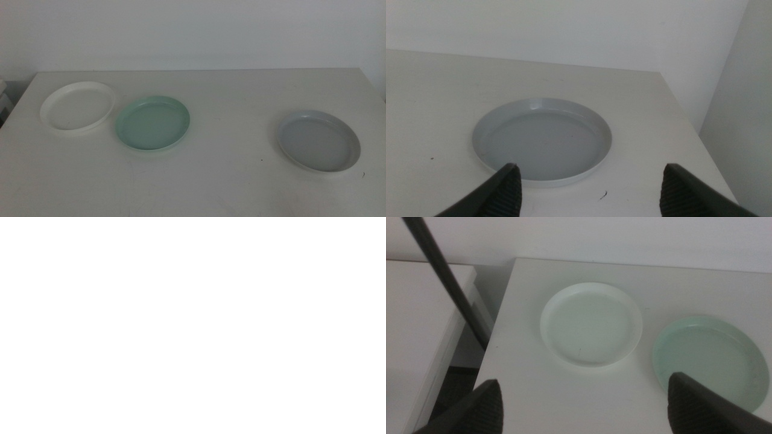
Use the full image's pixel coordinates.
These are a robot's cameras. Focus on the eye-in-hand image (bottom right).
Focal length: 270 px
Checking alignment with the white bowl at (591, 325): does the arm go left or right?
(a) right
(b) left
=> (a)
Checking alignment with the green bowl at (712, 360): does the arm go left or right?
(a) right
(b) left
=> (a)
Checking alignment with the dark slanted rod at (446, 277): does the arm go left or right?
(a) right
(b) left
=> (b)
How far forward of the tool tip is the dark slanted rod at (446, 277), along the tool axis?
(a) 101 millimetres
(b) 269 millimetres
(c) 164 millimetres
=> (b)
What is the forward (approach-axis) distance from the jaw tips to the green bowl at (712, 360)?
(a) 675 millimetres
(b) 80 millimetres
(c) 331 millimetres
(d) 163 millimetres
=> (c)
